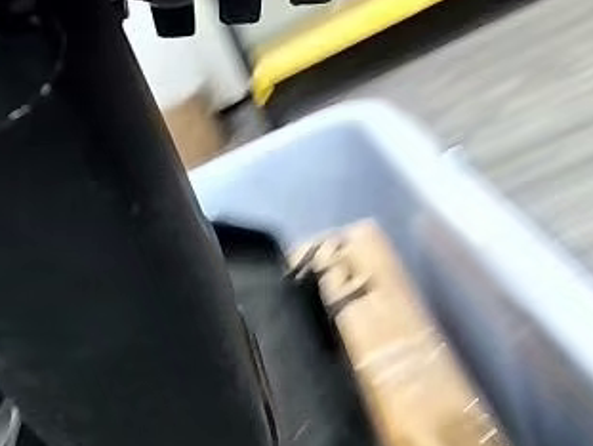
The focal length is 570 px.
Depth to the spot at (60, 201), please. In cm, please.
5.8
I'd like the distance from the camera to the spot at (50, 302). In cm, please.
6.4
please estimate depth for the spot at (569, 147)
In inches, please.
41.2
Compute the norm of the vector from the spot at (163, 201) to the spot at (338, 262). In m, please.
0.255
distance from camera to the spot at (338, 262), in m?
0.318
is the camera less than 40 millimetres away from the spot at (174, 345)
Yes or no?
no
